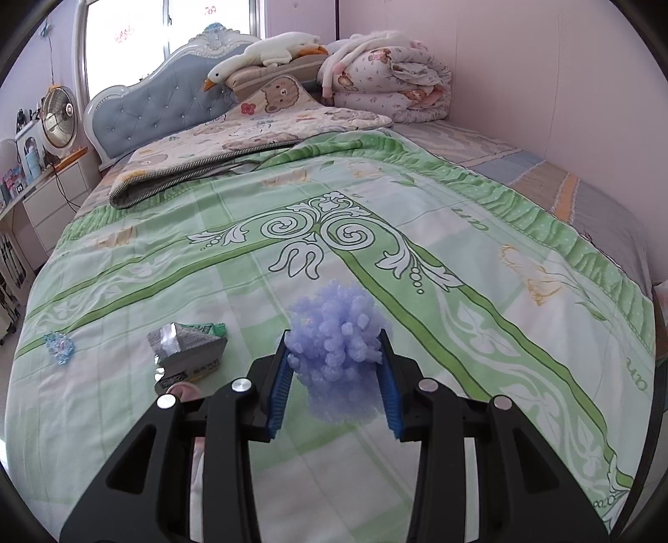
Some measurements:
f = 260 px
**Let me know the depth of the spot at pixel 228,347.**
About 199 millimetres.

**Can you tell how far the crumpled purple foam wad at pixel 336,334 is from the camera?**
It's 96 millimetres away.

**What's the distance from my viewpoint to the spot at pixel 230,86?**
Approximately 1082 millimetres.

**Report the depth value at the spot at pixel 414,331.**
Approximately 212 millimetres.

